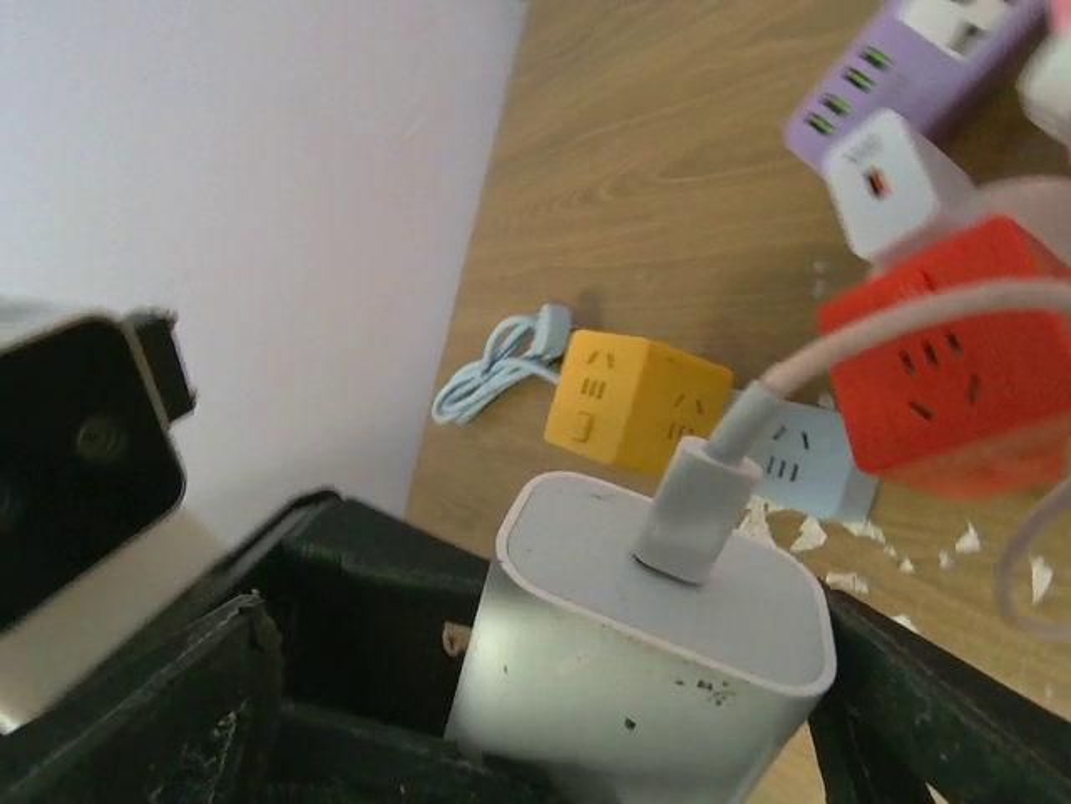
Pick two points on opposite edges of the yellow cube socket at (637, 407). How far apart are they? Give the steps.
True size: about 5.6 cm
Endpoints: (621, 466), (656, 342)
Size in the image = sqrt((656 - 621)^2 + (466 - 342)^2) = 129 px
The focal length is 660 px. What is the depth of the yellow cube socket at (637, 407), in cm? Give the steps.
Distance = focal length * true size / size in the image = 660 * 5.6 / 129 = 28.7 cm
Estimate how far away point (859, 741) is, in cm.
8.3
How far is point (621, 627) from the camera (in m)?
0.073
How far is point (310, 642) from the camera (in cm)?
14.1
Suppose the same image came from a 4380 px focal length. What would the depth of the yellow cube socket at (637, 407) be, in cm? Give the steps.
Distance = focal length * true size / size in the image = 4380 * 5.6 / 129 = 190.1 cm
